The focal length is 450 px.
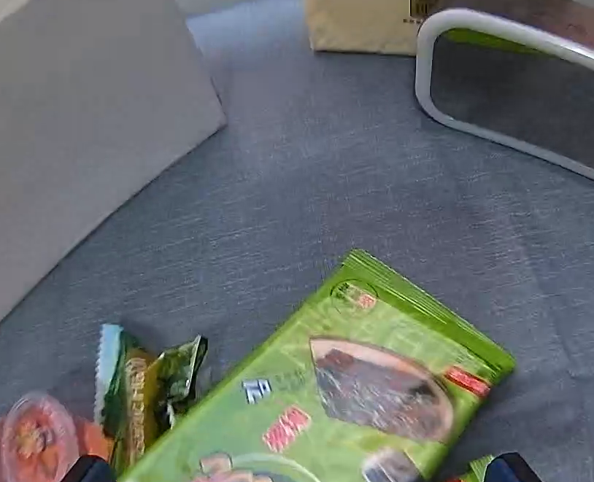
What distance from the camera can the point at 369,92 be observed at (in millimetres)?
240

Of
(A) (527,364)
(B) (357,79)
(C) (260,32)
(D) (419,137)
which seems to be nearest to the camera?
(A) (527,364)

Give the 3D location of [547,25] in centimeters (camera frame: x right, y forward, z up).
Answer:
(10.5, 15.6, 9.8)

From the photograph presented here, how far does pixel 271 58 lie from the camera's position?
0.892 feet

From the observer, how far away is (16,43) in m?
0.134

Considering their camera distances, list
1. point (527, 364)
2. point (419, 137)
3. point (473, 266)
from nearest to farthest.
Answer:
point (527, 364) → point (473, 266) → point (419, 137)

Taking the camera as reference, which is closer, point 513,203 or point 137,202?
point 513,203

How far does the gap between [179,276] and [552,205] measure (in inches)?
6.96

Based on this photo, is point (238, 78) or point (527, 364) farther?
point (238, 78)

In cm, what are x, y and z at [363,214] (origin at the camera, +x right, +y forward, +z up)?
(3.0, 19.9, 1.2)

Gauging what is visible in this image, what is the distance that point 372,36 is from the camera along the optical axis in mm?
244

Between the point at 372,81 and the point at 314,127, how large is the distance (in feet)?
0.160

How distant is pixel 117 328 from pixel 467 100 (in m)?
0.193

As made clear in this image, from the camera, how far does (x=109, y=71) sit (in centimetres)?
17.3

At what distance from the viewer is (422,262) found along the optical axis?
0.182 metres

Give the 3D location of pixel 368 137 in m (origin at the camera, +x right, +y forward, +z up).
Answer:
(0.036, 0.223, 0.053)

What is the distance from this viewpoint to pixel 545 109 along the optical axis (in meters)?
0.180

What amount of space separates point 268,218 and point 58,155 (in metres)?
0.102

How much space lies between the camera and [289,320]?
0.167m

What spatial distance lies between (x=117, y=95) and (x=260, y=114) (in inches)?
3.34

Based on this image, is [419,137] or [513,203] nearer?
[513,203]

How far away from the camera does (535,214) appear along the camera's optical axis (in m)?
0.186

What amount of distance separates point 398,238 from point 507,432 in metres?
0.092
